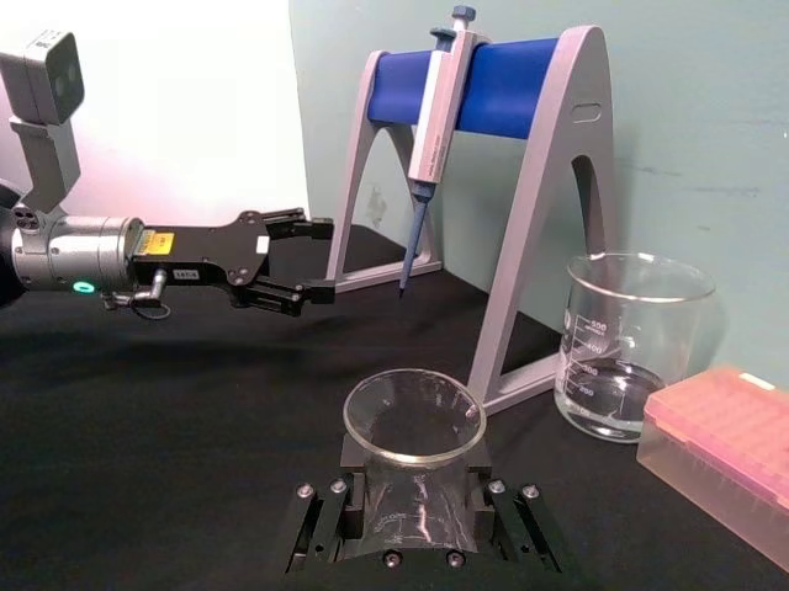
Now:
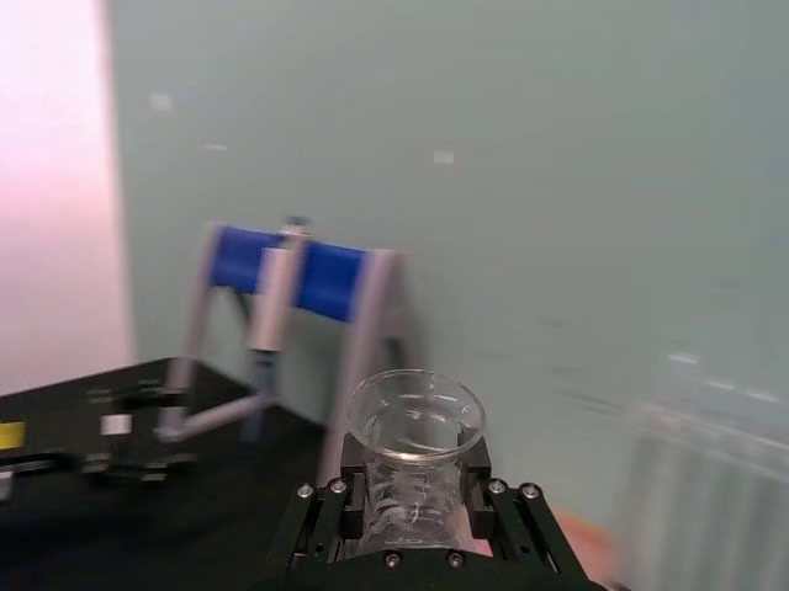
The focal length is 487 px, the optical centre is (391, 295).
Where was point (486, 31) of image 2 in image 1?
out of view
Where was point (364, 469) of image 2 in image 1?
on the gripper
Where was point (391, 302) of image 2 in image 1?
[585, 105]
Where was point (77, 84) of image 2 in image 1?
out of view
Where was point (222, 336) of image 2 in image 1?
[387, 199]
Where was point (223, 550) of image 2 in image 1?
hidden
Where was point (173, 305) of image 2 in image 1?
[342, 170]
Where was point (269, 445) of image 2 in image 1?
[426, 304]
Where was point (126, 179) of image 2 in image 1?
[299, 39]
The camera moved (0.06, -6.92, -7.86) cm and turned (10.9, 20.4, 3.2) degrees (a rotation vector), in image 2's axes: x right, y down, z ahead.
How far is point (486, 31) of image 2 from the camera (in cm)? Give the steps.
In image 1: out of view, so can't triangulate
Estimated depth: about 43.1 cm
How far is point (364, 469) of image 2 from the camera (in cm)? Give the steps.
In image 1: it moves with the camera, so can't triangulate
Estimated depth: about 14.5 cm
